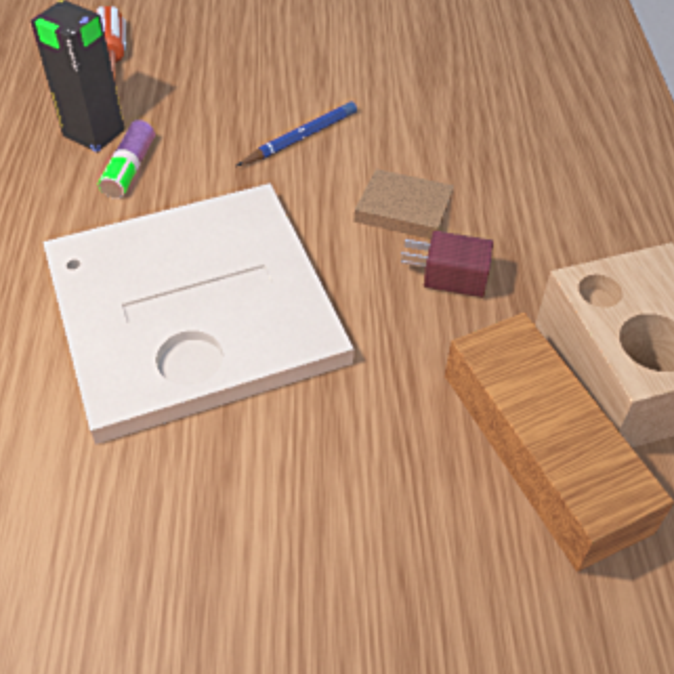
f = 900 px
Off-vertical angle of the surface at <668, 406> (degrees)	0
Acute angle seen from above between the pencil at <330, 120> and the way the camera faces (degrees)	50
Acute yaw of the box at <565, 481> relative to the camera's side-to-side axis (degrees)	64
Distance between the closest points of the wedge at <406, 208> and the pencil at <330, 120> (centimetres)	6.1
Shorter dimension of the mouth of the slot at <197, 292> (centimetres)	1.7
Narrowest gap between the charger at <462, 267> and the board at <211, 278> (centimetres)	5.9
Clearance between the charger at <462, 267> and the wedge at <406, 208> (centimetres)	1.8
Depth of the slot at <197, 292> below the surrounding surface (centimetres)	0.3
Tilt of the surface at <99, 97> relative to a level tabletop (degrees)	90
